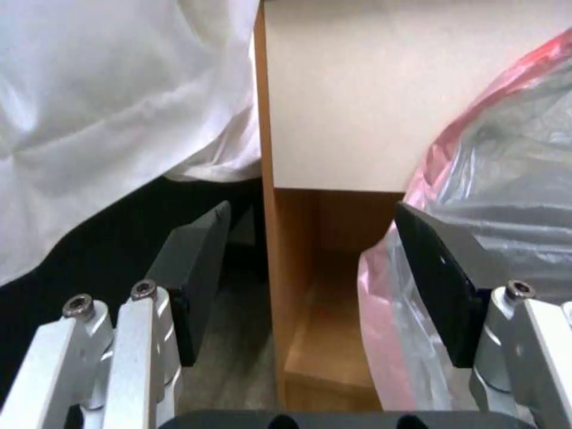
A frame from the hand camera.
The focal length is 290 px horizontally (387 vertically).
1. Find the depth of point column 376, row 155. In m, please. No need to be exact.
About 0.29 meters.
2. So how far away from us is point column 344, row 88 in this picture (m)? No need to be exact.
I'd estimate 0.28 meters.
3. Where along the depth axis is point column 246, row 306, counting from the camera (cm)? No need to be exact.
It's 63 centimeters away.
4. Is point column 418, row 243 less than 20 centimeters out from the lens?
yes
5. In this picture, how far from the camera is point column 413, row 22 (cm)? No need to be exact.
25 centimeters or so.
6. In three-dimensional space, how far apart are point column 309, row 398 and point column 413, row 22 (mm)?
roughly 385 millimeters
